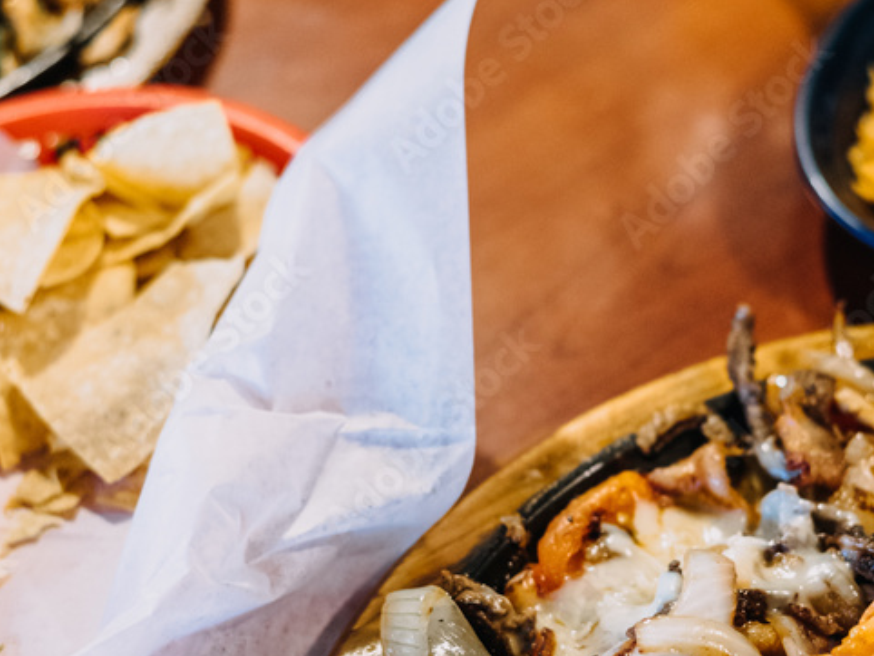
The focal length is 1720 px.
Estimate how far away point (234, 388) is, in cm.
47.4
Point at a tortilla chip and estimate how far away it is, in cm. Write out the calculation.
Location: (131, 368)
Edge pixels: (66, 446), (222, 258)
Apparent size = sqrt((222 - 66)^2 + (446 - 258)^2) = 244 px
Actual size ≈ 7.4 cm
Depth = focal length * actual size / apparent size = 1720 * 7.4 / 244 = 52.2 cm
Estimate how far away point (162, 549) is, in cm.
45.2
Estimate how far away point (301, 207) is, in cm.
48.6
